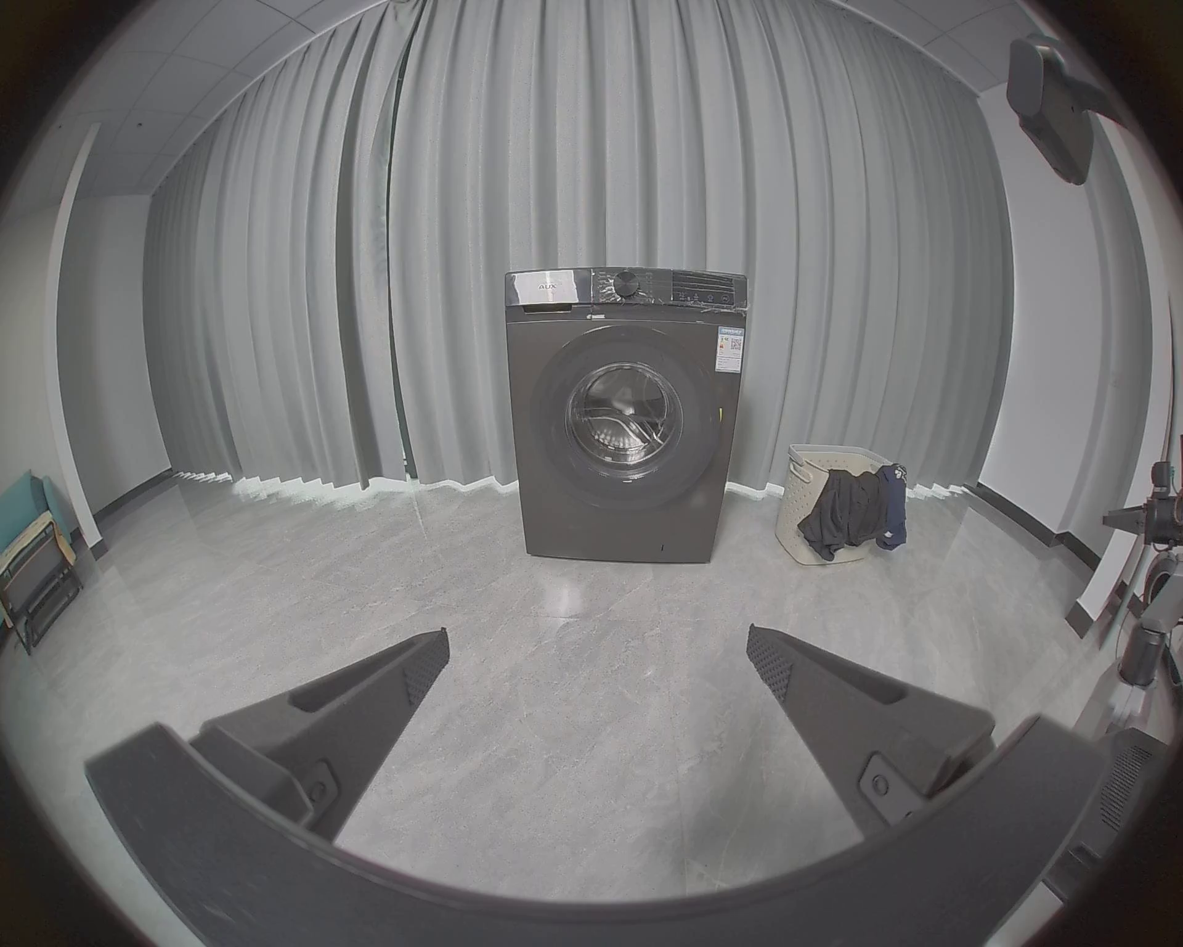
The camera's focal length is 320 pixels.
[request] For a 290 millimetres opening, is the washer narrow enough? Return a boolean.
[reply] false
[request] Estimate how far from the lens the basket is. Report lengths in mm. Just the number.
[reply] 869
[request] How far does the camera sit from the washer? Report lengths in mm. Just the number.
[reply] 758
